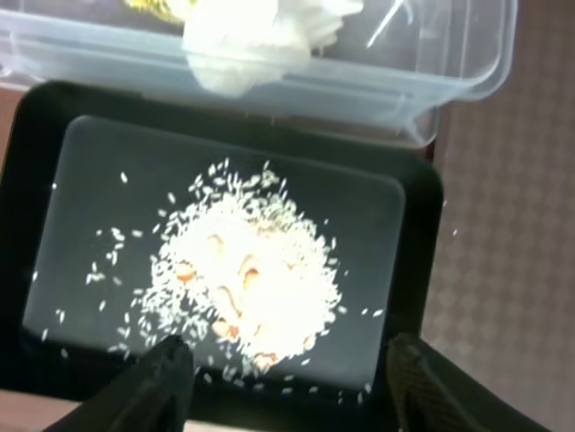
<question>What depth does the camera see the black tray @ x=1, y=241 at? I need it in centimetres.</question>
<answer>23.6</answer>
<question>Estimate the distance that separates point x=240, y=315 and the black tray @ x=1, y=241. I need it in centimetres.</question>
<answer>15.6</answer>
<question>What's the distance between point x=500, y=331 and point x=230, y=277? I need it in centimetres.</question>
<answer>20.2</answer>
<question>What's the camera's distance to point x=500, y=331? I need it in centimetres.</question>
<answer>28.6</answer>
<question>Where along the depth axis is point x=314, y=148, counting from the camera? I need it in centimetres.</question>
<answer>26.3</answer>
<question>the depth at point x=230, y=277? I need it in centimetres.</question>
<answer>27.0</answer>
<question>What's the length of the vector from point x=135, y=180 to point x=314, y=148? I need it in centimetres.</question>
<answer>12.6</answer>
<question>Need depth of point x=365, y=348 from the camera. I need it in centimetres.</question>
<answer>27.8</answer>
